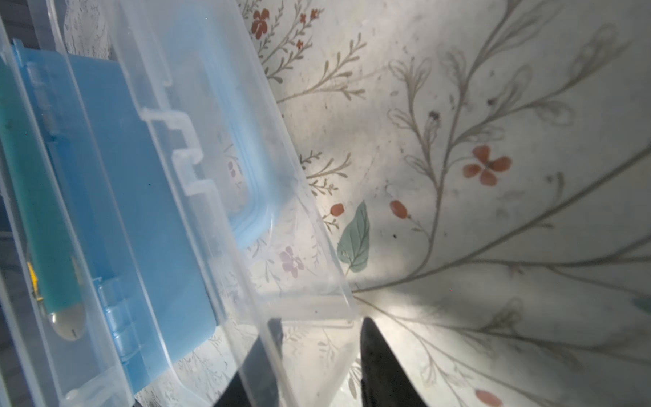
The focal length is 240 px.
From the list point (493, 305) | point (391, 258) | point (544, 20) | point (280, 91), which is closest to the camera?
point (544, 20)

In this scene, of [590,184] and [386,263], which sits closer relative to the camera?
[590,184]

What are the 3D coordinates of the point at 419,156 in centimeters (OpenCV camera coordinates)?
(3.5, -1.7, 9.2)

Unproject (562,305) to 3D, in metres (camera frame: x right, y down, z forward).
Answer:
(0.071, 0.028, 0.076)

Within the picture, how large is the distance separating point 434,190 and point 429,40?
48 millimetres

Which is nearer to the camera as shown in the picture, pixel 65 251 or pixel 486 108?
pixel 486 108

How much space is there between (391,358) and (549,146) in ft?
0.239

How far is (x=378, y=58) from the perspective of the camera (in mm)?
94

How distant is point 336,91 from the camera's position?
0.107 m

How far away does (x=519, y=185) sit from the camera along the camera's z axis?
0.076m

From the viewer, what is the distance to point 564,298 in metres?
0.075

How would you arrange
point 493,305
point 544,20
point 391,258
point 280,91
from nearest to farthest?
point 544,20 < point 493,305 < point 391,258 < point 280,91

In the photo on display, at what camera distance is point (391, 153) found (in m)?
0.098

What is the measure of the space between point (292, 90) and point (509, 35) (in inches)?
3.49

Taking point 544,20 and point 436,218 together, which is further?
point 436,218

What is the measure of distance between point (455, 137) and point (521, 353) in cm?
7.1

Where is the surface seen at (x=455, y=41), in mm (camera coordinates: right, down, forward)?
(42, -49, 78)

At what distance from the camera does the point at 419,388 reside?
0.111 m

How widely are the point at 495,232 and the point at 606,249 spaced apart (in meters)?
0.024

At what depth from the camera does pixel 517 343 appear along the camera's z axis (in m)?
0.085

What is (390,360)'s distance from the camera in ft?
0.241

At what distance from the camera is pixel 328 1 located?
0.332 feet

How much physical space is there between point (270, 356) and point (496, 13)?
0.117m
